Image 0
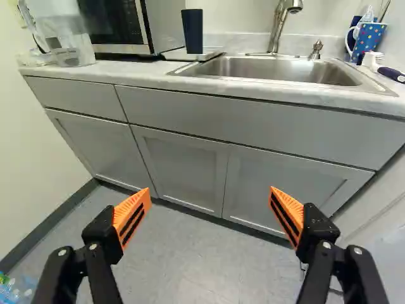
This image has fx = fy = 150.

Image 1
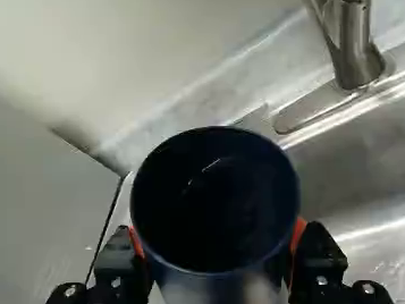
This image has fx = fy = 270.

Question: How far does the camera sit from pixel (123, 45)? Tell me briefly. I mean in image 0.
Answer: Pixel (123, 45) sits about 630 millimetres away.

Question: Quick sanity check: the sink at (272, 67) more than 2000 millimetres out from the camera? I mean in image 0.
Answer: No

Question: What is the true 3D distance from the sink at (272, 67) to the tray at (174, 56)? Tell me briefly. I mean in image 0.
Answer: I'd say 467 millimetres.

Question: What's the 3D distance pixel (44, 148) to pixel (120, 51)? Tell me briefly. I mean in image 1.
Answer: Somewhere around 212 millimetres.

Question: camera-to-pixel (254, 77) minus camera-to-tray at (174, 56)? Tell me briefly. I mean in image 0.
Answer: 106 millimetres, approximately.

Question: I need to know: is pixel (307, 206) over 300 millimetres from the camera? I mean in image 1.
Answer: Yes

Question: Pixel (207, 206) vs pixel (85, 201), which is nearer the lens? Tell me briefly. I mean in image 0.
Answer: I'd say pixel (207, 206).

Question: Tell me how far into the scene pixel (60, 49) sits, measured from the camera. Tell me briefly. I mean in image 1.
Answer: It's roughly 469 millimetres from the lens.

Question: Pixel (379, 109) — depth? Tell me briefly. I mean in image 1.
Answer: Roughly 313 millimetres.

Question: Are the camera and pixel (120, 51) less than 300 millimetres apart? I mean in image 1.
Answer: No

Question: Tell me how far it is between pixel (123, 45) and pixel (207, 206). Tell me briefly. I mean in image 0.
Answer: 881 millimetres or so.

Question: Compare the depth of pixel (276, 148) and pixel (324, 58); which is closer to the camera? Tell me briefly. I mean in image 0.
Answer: The nearer one is pixel (276, 148).

